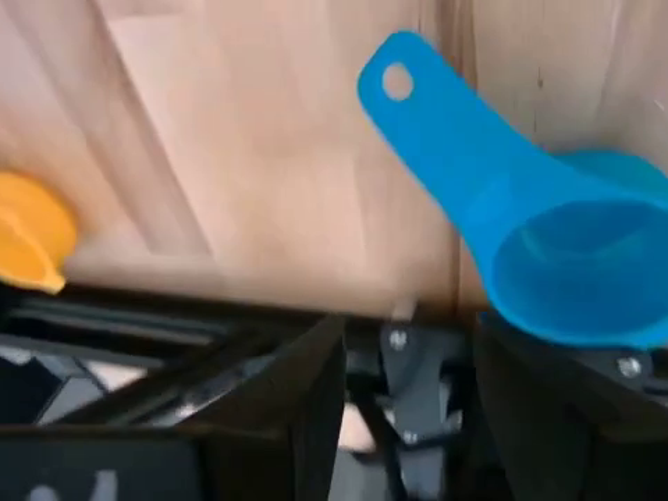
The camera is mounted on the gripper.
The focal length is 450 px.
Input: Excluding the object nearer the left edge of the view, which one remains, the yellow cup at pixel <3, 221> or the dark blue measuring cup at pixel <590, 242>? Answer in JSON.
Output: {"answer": "the dark blue measuring cup"}
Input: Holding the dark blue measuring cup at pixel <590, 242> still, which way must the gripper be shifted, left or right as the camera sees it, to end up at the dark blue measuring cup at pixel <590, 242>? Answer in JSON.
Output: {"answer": "right"}
